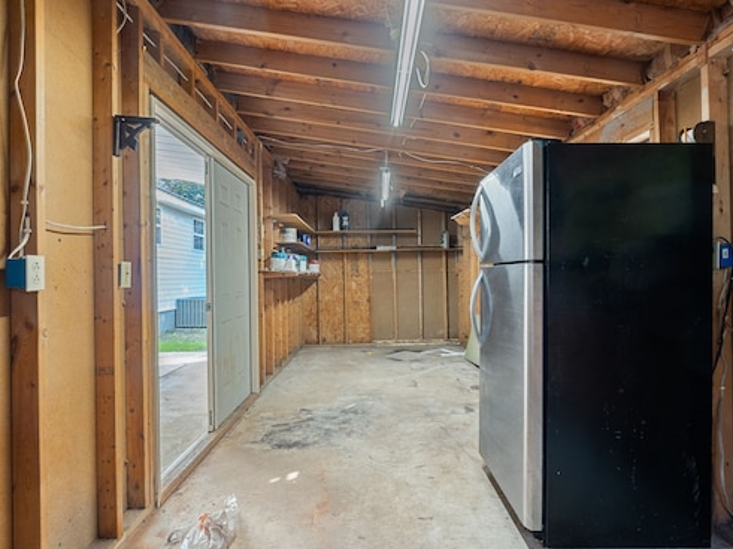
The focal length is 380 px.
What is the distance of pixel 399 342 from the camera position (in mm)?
7322

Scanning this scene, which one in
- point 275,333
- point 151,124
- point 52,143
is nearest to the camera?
point 52,143

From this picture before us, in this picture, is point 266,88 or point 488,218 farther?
point 266,88

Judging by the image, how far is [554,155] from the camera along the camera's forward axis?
1.77m

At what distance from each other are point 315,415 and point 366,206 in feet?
15.5

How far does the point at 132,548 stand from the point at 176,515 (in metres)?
0.27

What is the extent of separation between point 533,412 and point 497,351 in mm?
426

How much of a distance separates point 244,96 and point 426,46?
199 cm

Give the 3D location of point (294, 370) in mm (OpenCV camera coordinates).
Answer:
(-988, 1353, 5328)

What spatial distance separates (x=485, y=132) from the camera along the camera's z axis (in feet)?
12.9

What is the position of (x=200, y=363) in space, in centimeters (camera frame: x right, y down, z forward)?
(-258, 140, 601)

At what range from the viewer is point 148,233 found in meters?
2.19

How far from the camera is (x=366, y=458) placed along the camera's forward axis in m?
2.68

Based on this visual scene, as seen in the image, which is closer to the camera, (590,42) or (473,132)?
(590,42)

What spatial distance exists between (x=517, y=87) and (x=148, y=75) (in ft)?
8.43

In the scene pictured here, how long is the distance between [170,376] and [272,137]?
341 cm

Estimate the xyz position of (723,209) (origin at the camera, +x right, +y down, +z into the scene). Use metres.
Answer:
(1.79, -0.32, 1.87)

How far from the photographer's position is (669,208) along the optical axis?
177 cm

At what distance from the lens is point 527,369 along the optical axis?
1776 millimetres

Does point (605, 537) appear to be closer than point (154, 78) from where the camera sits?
Yes

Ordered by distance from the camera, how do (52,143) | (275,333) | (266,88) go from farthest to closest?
1. (275,333)
2. (266,88)
3. (52,143)

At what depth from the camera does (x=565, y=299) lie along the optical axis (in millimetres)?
1769

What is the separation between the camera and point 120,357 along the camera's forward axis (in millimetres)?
1921
